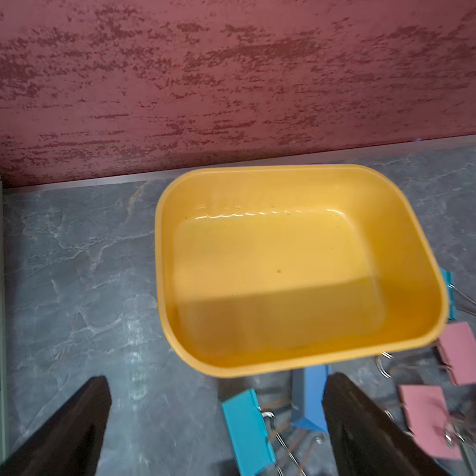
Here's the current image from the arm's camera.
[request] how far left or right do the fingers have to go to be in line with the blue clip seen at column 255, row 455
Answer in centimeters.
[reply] right 3.0 cm
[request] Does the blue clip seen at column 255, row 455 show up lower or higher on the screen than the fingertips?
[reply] lower
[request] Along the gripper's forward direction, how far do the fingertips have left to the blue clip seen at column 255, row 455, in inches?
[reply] 2.0 in
